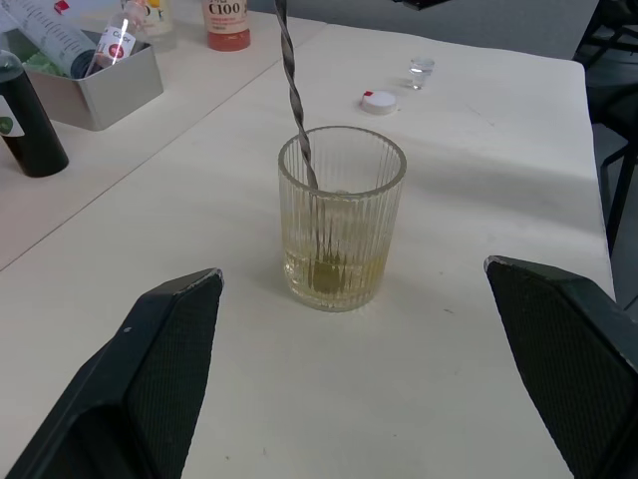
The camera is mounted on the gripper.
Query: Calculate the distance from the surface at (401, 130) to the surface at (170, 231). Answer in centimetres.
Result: 25.3 cm.
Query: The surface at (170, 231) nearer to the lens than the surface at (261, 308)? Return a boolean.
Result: False
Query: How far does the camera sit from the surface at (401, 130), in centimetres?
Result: 41.3 cm.
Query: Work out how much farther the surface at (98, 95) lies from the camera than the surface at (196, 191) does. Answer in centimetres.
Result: 5.8 cm.
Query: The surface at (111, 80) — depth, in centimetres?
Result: 40.4 cm.
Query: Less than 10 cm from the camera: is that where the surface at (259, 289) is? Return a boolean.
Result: False
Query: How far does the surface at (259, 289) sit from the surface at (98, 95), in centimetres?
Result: 28.8 cm.
